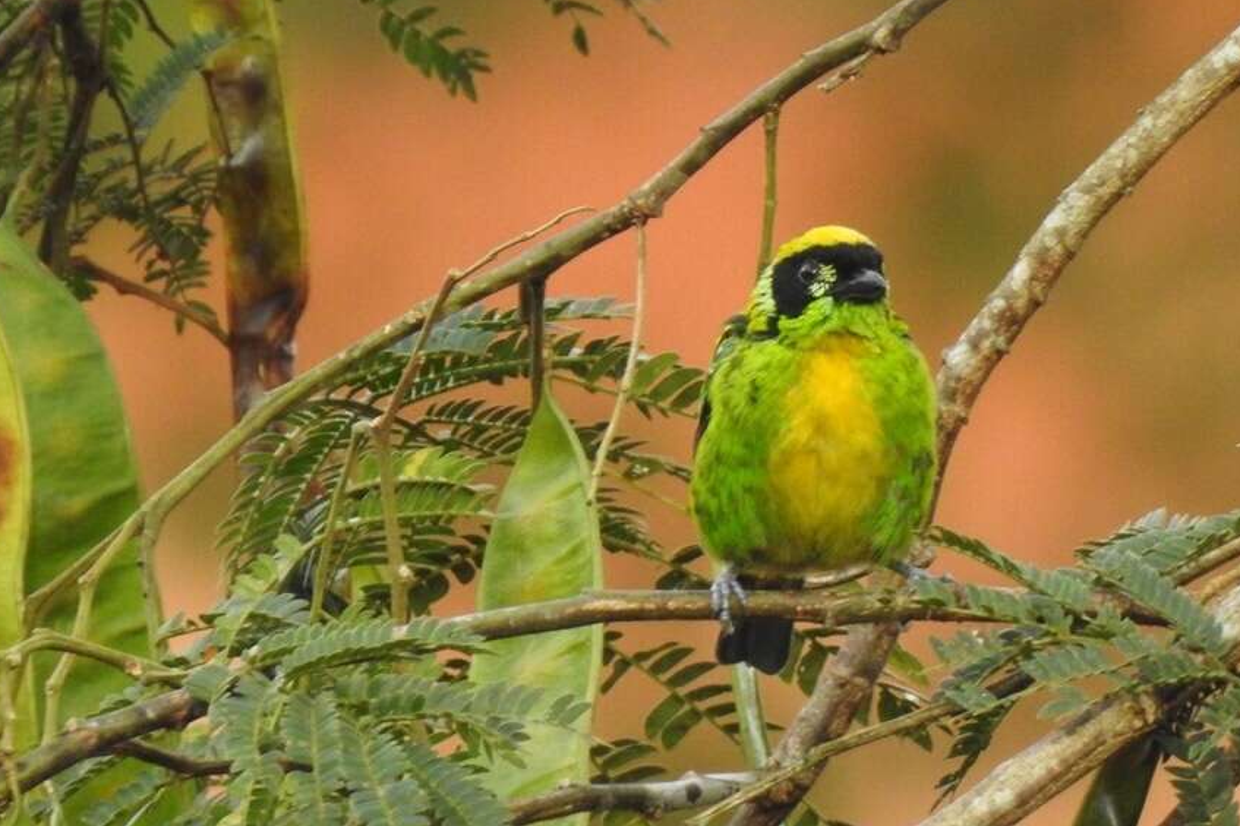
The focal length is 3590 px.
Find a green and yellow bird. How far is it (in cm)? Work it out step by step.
Pixel: (811, 437)
Endpoints: (762, 668), (849, 229)
Size in the image = √((849 − 762)² + (668 − 229)²) = 448 px
Actual size ≈ 10.7 cm
Distance = focal length × actual size / size in the image = 3590 × 10.7 / 448 = 85.7 cm
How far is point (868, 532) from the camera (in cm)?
85.9
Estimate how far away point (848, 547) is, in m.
0.86
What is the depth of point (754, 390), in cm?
85.7
